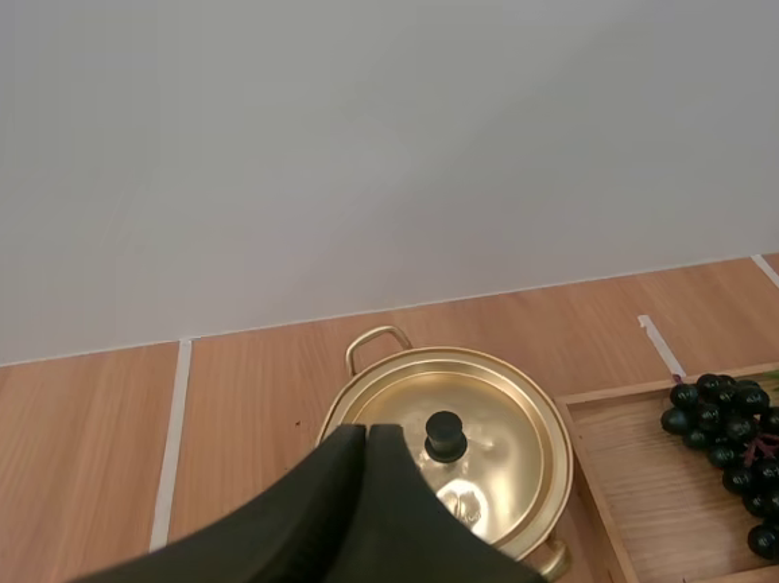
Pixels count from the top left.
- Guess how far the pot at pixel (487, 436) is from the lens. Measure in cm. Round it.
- 36 centimetres
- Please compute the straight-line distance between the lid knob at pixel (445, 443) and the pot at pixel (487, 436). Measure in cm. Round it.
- 4 centimetres
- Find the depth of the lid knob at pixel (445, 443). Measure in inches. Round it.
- 13 inches
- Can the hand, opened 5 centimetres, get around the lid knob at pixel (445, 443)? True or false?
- true
